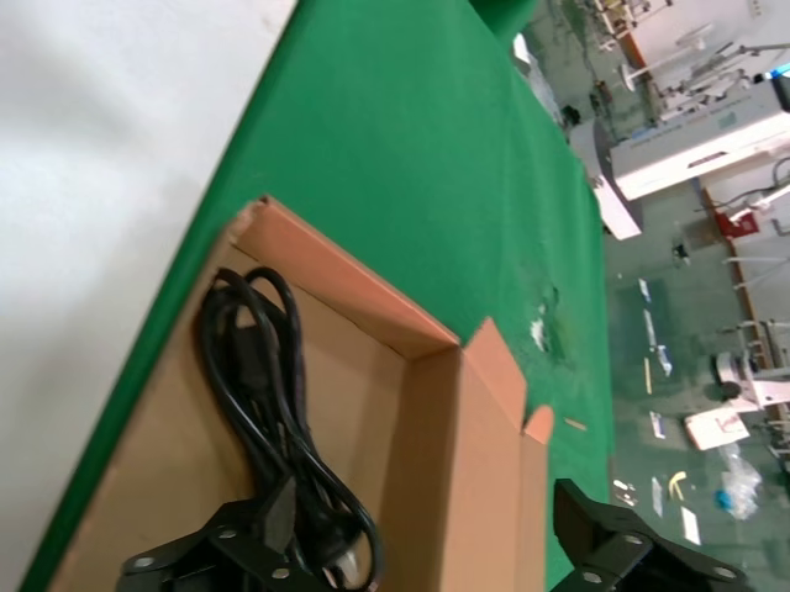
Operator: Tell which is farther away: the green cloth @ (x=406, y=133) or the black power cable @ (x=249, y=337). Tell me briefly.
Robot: Probably the green cloth.
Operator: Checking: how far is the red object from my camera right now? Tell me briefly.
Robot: 6.768 m or so.
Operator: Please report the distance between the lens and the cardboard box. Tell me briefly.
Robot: Looks like 0.334 m.
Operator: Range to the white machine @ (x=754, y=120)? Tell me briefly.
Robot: Approximately 2.359 m.
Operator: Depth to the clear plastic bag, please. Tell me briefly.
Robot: About 4.004 m.
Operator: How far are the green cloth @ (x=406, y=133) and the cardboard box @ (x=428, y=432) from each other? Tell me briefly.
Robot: 0.286 m or so.
